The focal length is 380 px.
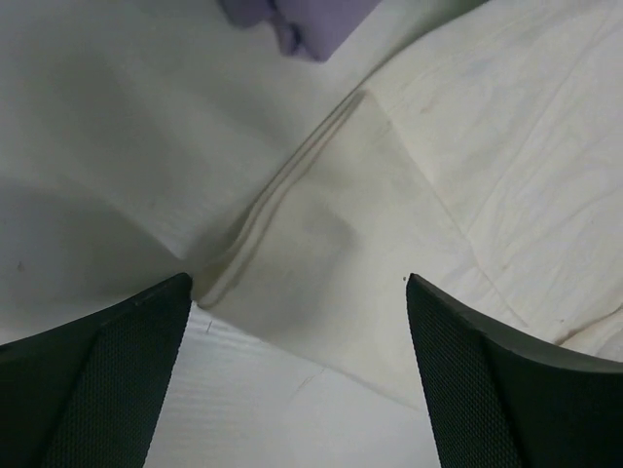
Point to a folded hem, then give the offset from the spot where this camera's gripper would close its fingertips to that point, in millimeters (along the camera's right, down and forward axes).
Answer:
(261, 216), offset (-14, -25, 6)

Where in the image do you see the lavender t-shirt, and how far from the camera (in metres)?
(302,24), 0.119 metres

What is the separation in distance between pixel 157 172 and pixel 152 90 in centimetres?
2.6

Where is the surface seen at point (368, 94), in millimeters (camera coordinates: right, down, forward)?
(24, -60, 159)

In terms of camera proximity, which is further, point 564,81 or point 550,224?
point 550,224

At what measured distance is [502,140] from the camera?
0.735ft

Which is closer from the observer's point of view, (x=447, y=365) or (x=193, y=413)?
(x=447, y=365)

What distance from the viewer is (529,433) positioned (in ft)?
0.21

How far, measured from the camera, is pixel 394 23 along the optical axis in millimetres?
152

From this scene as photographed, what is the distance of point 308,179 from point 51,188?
90mm

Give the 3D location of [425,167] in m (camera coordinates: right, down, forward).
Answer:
(0.059, -0.036, 0.197)

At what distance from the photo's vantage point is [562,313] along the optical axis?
0.42 m

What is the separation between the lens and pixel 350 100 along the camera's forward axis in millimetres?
156

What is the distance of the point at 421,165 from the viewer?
0.637 feet

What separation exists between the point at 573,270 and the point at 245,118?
1.264 ft

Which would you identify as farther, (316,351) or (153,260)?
(316,351)

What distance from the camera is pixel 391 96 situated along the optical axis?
16.6cm

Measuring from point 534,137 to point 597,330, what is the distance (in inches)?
16.94

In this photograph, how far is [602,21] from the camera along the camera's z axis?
228 millimetres
